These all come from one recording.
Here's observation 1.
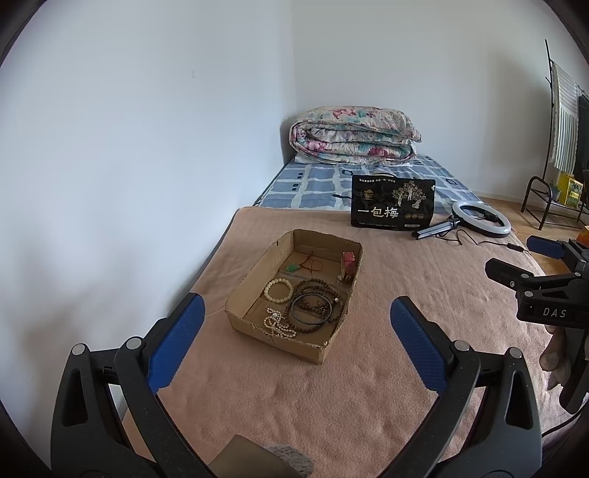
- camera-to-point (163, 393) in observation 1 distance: 0.242 m
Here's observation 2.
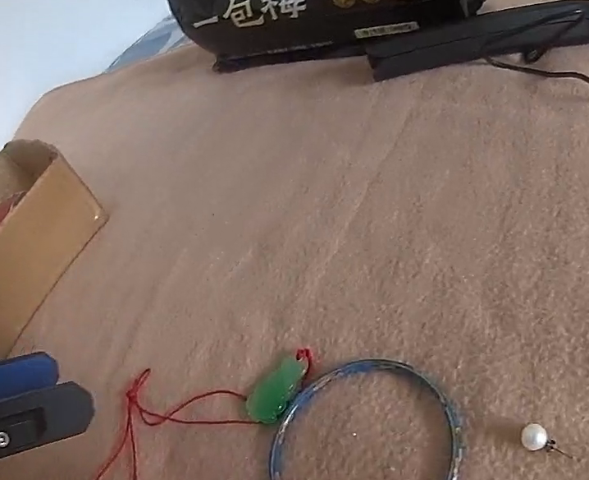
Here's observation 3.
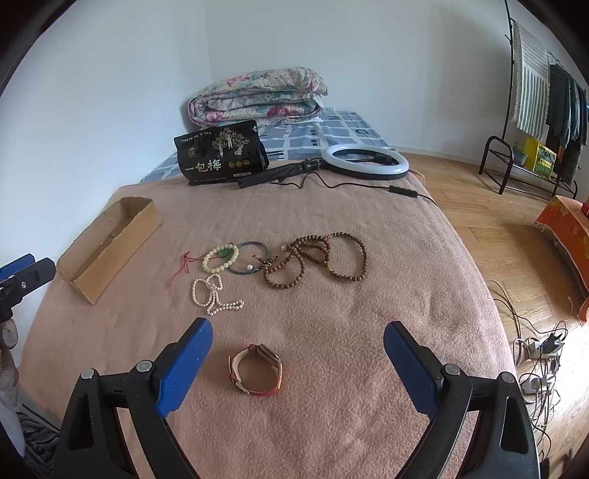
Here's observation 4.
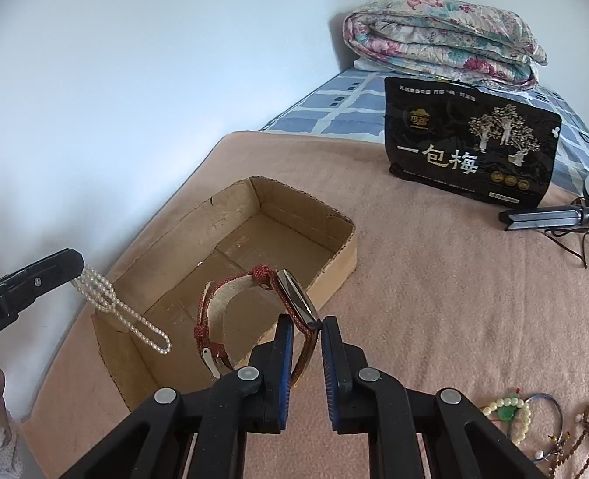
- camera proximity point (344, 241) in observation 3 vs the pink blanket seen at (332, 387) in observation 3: the pink blanket seen at (332, 387) in observation 3
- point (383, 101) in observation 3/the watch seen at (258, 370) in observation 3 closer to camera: the watch seen at (258, 370) in observation 3
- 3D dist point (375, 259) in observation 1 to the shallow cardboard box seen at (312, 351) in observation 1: 0.297 m
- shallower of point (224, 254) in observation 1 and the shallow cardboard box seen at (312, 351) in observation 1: the shallow cardboard box seen at (312, 351) in observation 1
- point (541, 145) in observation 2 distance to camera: 0.229 m
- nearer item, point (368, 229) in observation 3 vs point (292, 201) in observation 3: point (368, 229) in observation 3
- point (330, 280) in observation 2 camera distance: 0.220 m
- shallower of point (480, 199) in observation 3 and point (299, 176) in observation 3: point (299, 176) in observation 3
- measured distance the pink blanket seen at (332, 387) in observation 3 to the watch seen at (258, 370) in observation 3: 0.082 m
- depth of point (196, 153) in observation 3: 0.511 m
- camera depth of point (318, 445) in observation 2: 0.169 m
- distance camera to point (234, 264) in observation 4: 0.312 m
